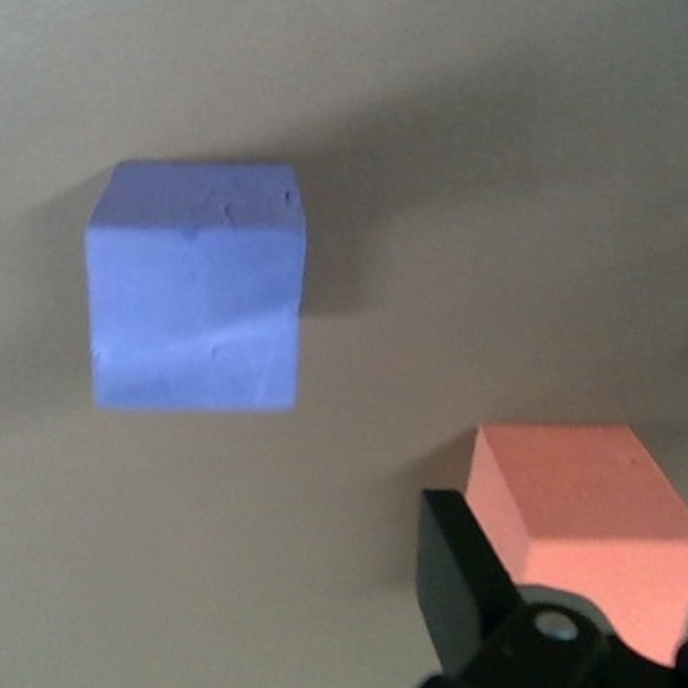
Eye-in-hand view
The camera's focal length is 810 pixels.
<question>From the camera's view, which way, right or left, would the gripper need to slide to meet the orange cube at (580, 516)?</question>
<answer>right</answer>
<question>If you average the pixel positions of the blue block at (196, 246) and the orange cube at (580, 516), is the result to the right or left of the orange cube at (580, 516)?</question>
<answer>left</answer>
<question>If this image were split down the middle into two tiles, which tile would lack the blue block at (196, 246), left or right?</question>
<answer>right</answer>
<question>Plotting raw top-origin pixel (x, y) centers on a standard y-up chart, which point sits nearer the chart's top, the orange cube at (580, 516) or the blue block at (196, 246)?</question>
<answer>the orange cube</answer>
